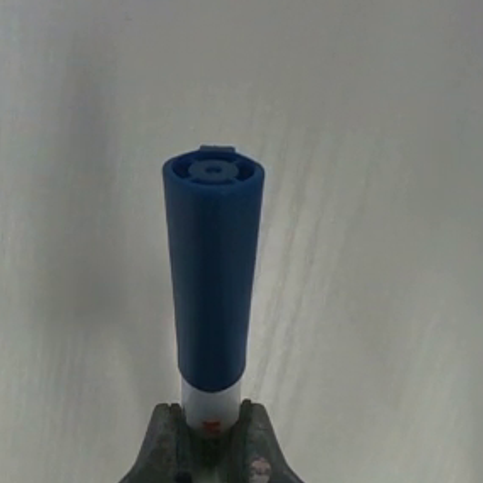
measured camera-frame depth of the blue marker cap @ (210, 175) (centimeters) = 9.0
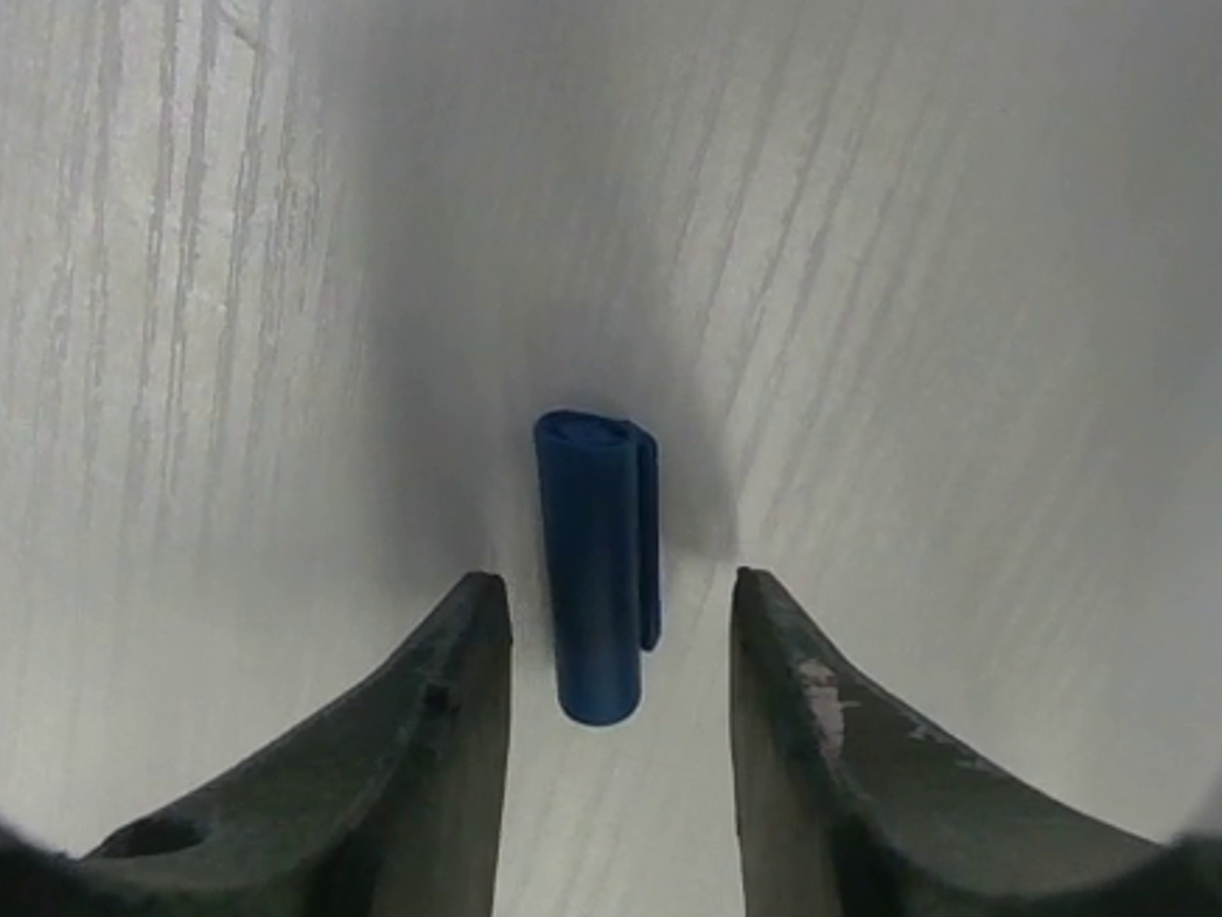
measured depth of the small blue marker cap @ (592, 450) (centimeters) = 13.9
